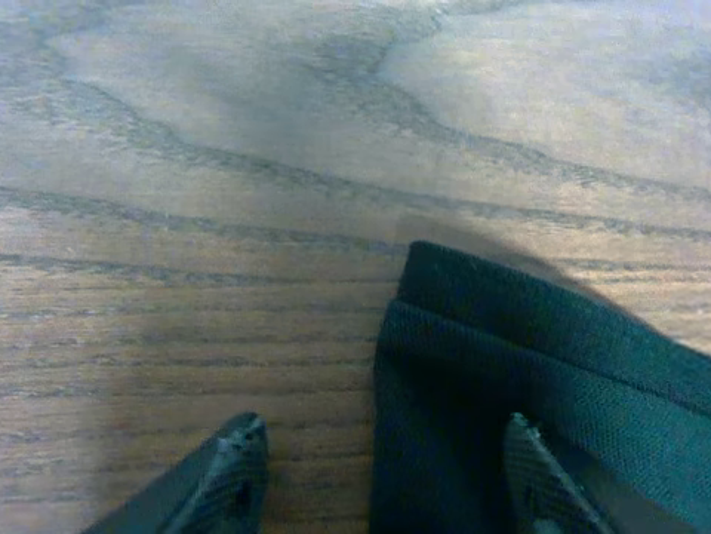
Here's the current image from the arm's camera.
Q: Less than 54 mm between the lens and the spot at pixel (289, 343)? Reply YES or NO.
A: NO
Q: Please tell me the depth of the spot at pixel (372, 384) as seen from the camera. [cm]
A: Close to 10.6 cm.
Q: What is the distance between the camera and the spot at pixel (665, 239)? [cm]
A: Roughly 12.3 cm from the viewpoint.
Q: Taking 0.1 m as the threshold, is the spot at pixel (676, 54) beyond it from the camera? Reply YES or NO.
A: YES
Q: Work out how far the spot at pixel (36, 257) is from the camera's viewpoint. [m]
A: That's 0.109 m.
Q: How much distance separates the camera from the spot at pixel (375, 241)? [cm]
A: The spot at pixel (375, 241) sits about 11.6 cm away.
